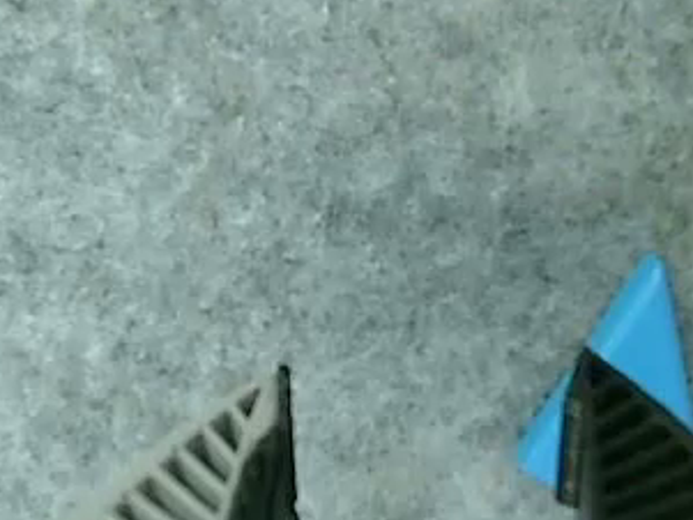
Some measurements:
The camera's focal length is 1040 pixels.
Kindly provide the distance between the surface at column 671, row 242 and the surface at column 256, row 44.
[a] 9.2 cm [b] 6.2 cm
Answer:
[b] 6.2 cm
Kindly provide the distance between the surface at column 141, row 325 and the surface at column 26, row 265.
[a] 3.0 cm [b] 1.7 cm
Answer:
[b] 1.7 cm
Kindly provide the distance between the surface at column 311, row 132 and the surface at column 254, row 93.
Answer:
0.9 cm
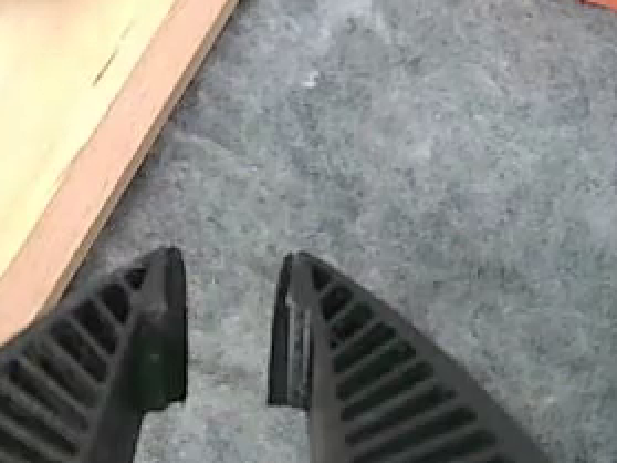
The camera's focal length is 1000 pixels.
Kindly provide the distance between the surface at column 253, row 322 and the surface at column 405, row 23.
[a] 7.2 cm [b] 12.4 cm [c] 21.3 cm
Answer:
[a] 7.2 cm
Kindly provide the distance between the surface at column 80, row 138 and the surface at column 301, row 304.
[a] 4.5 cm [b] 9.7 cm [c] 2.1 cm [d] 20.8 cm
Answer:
[b] 9.7 cm
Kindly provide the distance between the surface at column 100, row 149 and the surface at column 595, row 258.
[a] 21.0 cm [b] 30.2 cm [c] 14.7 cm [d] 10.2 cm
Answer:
[d] 10.2 cm
